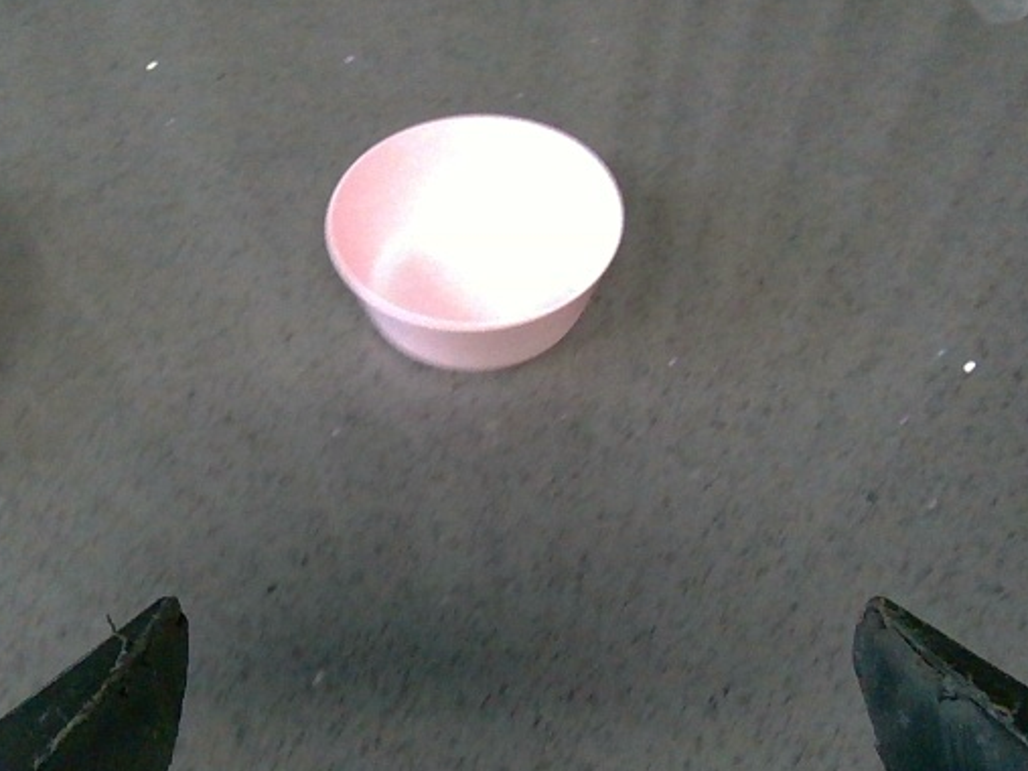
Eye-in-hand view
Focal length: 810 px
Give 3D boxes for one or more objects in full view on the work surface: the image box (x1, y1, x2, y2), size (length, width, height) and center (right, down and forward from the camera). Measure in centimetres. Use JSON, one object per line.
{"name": "pink bowl", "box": [324, 116, 622, 369], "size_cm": [11.7, 11.6, 4.8], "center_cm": [-1.8, -5.7, 35.3]}

